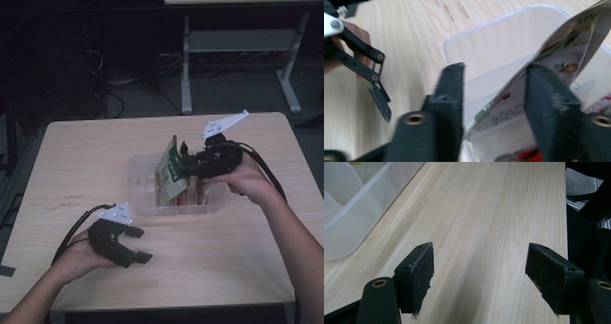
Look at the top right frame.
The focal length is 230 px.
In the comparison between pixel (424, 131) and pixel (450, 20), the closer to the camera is pixel (424, 131).
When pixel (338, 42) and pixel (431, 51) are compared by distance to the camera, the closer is pixel (338, 42).
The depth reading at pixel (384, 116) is 24.1 centimetres.
